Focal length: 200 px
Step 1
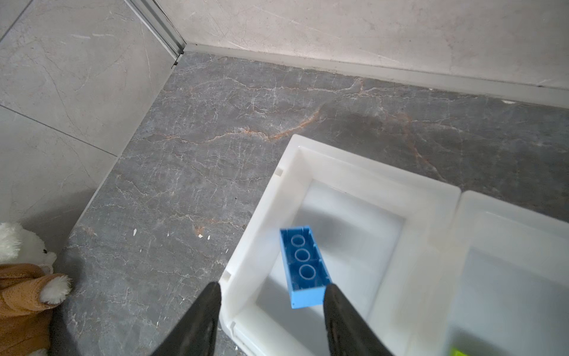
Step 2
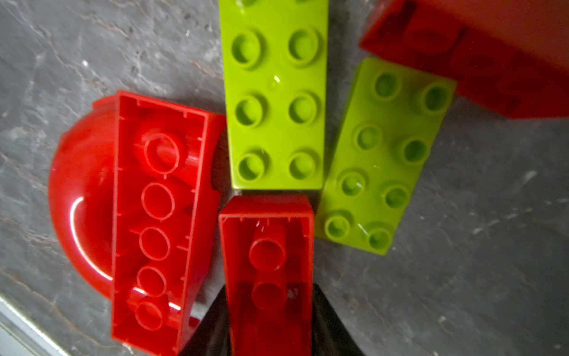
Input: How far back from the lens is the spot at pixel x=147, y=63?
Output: about 82 millimeters
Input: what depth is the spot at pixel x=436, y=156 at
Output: about 80 millimeters
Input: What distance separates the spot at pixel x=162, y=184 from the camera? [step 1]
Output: about 329 millimeters
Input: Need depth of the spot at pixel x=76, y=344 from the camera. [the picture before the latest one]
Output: about 291 millimeters
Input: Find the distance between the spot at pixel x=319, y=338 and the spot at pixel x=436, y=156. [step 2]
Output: about 79 millimeters
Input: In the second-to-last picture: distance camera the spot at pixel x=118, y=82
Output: about 425 millimeters
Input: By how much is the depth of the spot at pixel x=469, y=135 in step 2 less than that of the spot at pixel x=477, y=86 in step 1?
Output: 142 millimeters
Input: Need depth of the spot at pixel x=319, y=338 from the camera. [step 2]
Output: about 72 millimeters
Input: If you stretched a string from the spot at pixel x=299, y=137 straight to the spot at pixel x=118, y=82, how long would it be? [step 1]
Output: about 461 millimeters
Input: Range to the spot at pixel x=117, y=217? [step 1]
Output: about 343 millimeters
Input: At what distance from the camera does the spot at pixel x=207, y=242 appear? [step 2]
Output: about 82 millimeters
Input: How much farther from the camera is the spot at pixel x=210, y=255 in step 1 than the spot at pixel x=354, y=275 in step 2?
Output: 162 millimeters
